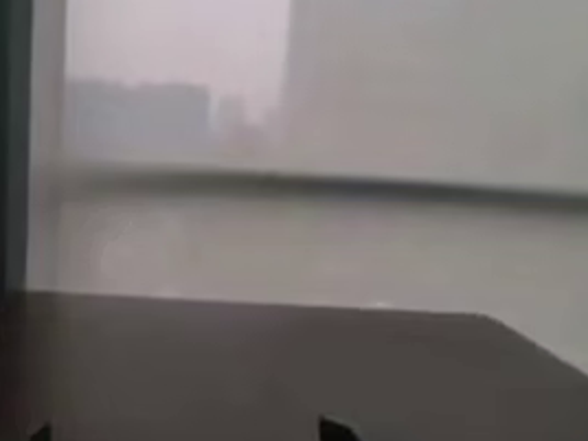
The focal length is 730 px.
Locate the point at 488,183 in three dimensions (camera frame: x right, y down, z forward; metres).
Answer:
(0.282, -0.054, 1.164)

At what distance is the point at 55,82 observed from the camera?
1040 mm

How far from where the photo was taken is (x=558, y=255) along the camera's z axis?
3.904 ft

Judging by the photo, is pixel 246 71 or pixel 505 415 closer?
pixel 505 415

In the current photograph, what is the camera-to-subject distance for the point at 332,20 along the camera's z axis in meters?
1.101

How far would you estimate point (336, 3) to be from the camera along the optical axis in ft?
3.606

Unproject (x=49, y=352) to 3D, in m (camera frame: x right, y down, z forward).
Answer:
(-0.220, 0.118, 0.619)

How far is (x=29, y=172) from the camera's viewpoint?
1.042 metres

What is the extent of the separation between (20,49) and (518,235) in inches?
31.36

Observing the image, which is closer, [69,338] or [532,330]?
[69,338]

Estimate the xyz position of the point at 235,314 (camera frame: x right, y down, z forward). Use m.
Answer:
(-0.069, 0.108, 0.827)

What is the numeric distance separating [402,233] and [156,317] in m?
0.485

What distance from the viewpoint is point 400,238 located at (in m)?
1.145

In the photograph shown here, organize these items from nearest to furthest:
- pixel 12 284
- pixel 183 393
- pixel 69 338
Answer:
pixel 183 393, pixel 69 338, pixel 12 284

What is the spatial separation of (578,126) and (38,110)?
2.639ft

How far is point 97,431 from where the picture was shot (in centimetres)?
46.7

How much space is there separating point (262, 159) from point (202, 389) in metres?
0.573

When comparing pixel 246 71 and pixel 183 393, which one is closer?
pixel 183 393

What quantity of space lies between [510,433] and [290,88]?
2.192 feet

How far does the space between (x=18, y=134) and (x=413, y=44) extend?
0.595 m

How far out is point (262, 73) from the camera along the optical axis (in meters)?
1.091

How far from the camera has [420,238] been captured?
1.151 metres

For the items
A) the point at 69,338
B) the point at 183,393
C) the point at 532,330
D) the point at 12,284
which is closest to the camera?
the point at 183,393
